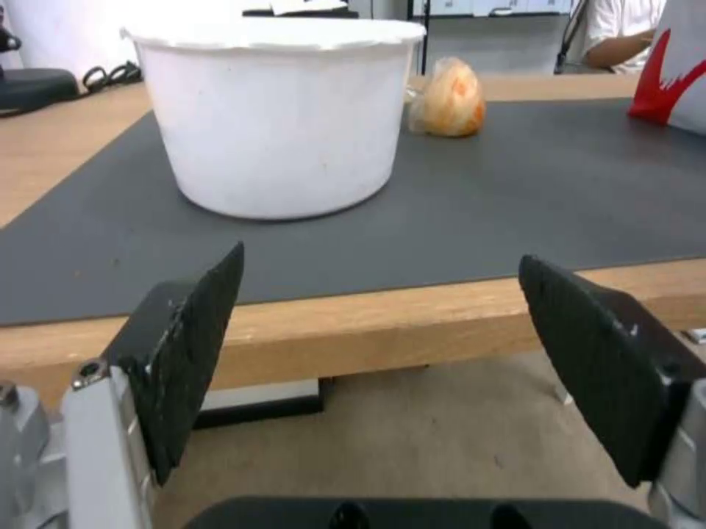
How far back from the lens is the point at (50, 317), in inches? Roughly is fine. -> 7 inches
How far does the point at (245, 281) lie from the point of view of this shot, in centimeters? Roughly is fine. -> 22 centimeters
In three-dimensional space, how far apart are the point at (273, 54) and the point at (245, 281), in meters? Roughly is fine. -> 0.10 meters
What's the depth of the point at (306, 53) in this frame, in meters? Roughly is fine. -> 0.21 meters
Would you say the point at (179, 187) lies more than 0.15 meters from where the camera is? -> yes
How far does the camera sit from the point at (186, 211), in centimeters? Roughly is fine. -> 28 centimeters
